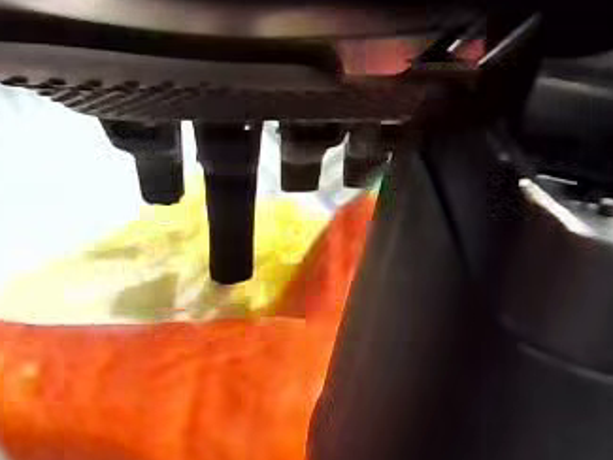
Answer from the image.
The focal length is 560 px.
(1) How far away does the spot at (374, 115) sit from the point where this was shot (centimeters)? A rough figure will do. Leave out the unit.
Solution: 8
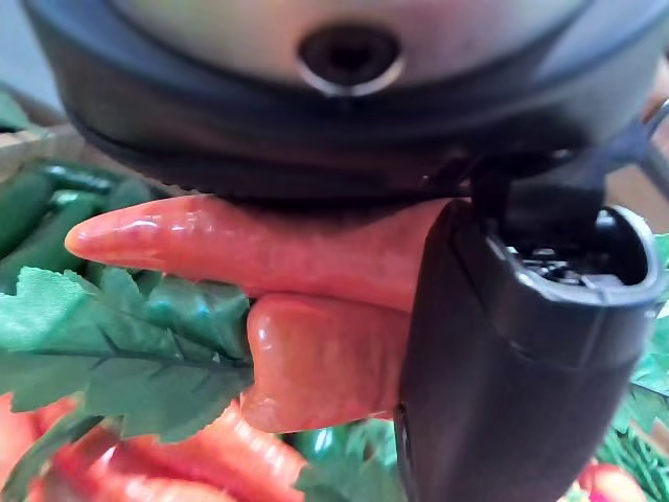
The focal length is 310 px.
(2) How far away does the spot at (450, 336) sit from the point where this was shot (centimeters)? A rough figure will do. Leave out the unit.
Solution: 6
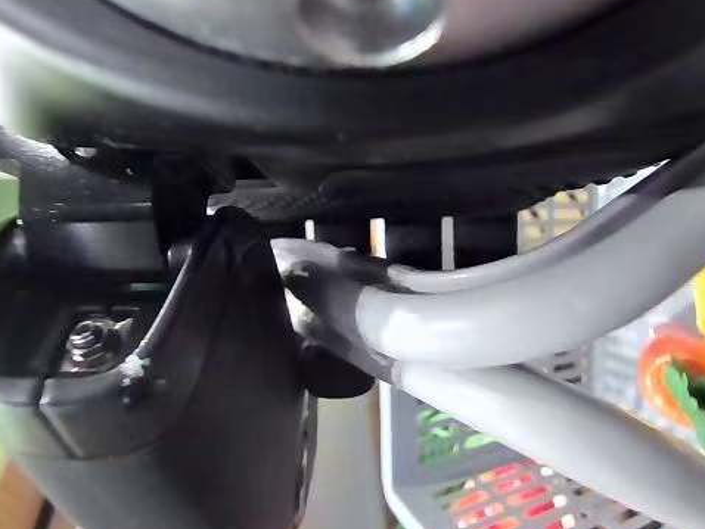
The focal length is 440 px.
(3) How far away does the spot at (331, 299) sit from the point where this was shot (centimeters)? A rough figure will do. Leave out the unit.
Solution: 8
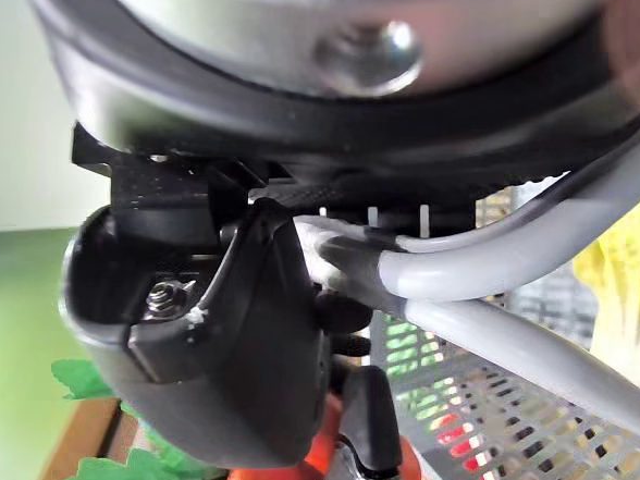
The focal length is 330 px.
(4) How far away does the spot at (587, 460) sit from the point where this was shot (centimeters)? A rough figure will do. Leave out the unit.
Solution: 19
